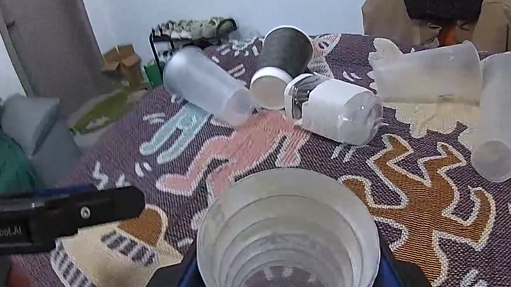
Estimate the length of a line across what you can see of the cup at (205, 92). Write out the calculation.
Physical size: about 6.6 cm
Endpoints: (196, 105), (223, 69)
Size in pixels = sqrt((223 - 196)^2 + (105 - 69)^2) = 45 px
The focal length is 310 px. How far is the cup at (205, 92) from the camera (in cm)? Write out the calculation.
Depth = focal length * physical size / size in pixels = 310 * 6.6 / 45 = 45.5 cm
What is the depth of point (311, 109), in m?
0.35
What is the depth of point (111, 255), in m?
0.27
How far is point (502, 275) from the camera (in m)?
0.20
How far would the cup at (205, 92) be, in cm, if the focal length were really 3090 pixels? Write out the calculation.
Depth = focal length * physical size / size in pixels = 3090 * 6.6 / 45 = 453.2 cm
